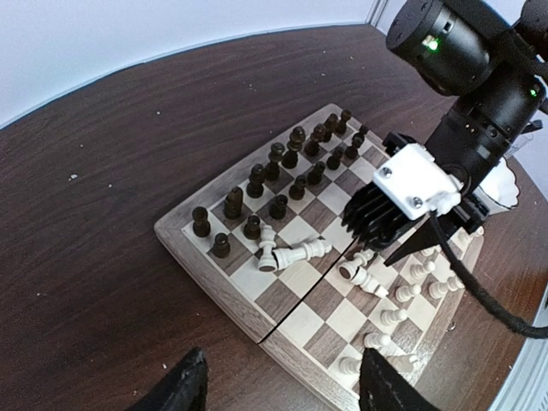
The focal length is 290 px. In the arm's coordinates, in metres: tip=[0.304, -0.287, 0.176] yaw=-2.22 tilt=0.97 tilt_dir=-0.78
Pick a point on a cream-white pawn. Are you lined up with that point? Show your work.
Cream-white pawn: pixel (318, 247)
Spot straight below the gripper: (249, 364)
Offset right in the image ≈ 0.054 m
Offset up in the image ≈ 0.103 m
Image right, in the arm's axes = (cos(yaw), sin(yaw)) = (cos(-2.22), sin(-2.22)) = (-0.605, -0.797)
Image up, in the arm's axes = (-sin(yaw), cos(yaw)) = (0.797, -0.605)
Move = offset right * image right + offset up * image up = 0.054 * (-0.605, -0.797) + 0.103 * (0.797, -0.605) = (0.049, -0.105) m
Target = tip + move = (0.304, -0.287) + (0.049, -0.105) = (0.353, -0.392) m
Distance to move = sqrt(0.049^2 + (-0.105)^2) = 0.116 m
Lined up (within 0.02 m)? 0.116 >= 0.02, so no
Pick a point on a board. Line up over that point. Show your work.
Board: pixel (292, 310)
Spot straight below the gripper: (249, 364)
Offset right in the image ≈ 0.033 m
Offset up in the image ≈ 0.049 m
Image right, in the arm's axes = (cos(yaw), sin(yaw)) = (cos(-2.22), sin(-2.22)) = (-0.605, -0.797)
Image up, in the arm's axes = (-sin(yaw), cos(yaw)) = (0.797, -0.605)
Move = offset right * image right + offset up * image up = 0.033 * (-0.605, -0.797) + 0.049 * (0.797, -0.605) = (0.019, -0.056) m
Target = tip + move = (0.304, -0.287) + (0.019, -0.056) = (0.323, -0.343) m
Distance to move = sqrt(0.019^2 + (-0.056)^2) = 0.059 m
Lined up already (within 0.02 m)? 0.059 >= 0.02, so no
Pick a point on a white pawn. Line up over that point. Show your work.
White pawn: pixel (406, 293)
Spot straight below the gripper: (249, 364)
Offset right in the image ≈ 0.144 m
Offset up in the image ≈ 0.062 m
Image right, in the arm's axes = (cos(yaw), sin(yaw)) = (cos(-2.22), sin(-2.22)) = (-0.605, -0.797)
Image up, in the arm's axes = (-sin(yaw), cos(yaw)) = (0.797, -0.605)
Move = offset right * image right + offset up * image up = 0.144 * (-0.605, -0.797) + 0.062 * (0.797, -0.605) = (-0.038, -0.152) m
Target = tip + move = (0.304, -0.287) + (-0.038, -0.152) = (0.266, -0.439) m
Distance to move = sqrt((-0.038)^2 + (-0.152)^2) = 0.157 m
Lined up already (within 0.02 m)? 0.157 >= 0.02, so no
